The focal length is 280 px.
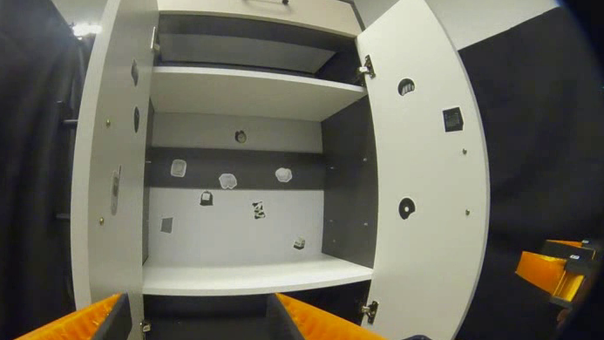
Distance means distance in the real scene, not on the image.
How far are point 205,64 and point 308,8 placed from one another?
32.9 centimetres

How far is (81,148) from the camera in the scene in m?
0.15

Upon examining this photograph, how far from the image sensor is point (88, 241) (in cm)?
14.6

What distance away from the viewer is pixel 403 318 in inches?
16.86

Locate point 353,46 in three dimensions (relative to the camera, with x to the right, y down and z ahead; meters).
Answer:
(0.151, -0.332, 0.621)

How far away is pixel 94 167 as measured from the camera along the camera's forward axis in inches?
6.39

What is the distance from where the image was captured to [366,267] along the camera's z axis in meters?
0.58

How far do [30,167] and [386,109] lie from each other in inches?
37.81

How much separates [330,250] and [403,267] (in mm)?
296

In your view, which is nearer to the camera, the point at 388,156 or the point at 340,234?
the point at 388,156

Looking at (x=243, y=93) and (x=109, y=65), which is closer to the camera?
(x=109, y=65)

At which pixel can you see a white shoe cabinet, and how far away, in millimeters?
[243, 276], 508 millimeters

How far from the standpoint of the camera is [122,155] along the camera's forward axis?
0.801 ft

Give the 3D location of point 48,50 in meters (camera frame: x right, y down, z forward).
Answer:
(-0.775, -0.482, 0.547)

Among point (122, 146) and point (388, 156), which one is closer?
point (122, 146)

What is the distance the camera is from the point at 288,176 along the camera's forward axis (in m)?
0.77

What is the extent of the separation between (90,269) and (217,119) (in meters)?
0.61

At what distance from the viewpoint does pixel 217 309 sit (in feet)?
2.17
